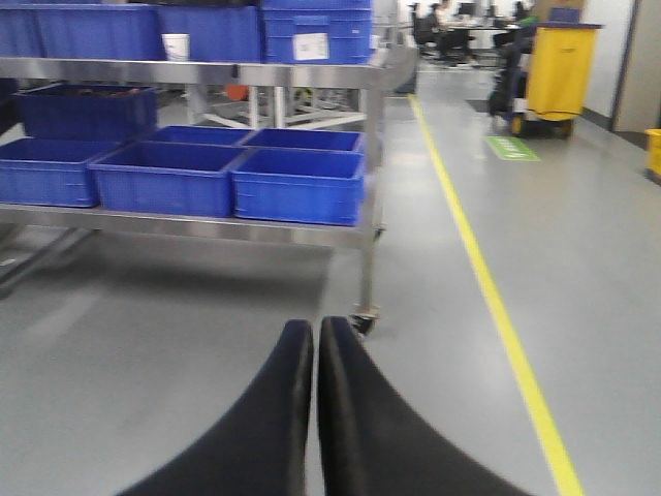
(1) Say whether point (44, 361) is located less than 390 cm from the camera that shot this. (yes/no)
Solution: yes
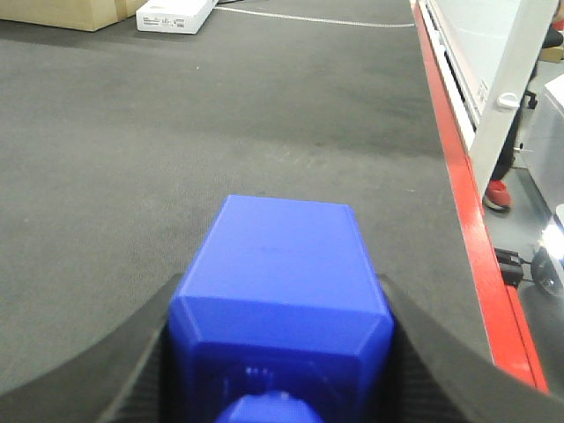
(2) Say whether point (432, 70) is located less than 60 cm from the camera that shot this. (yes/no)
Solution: no
